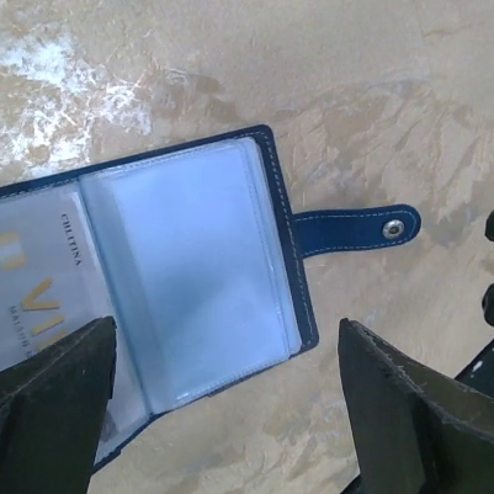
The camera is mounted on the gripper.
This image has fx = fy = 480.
**Starting at the gripper's fingertips, how far do you go along each camera axis (x right, y forward, z up) to get to the wallet? Answer in centimeters as x, y, z.**
[-1.9, 3.4, 2.8]

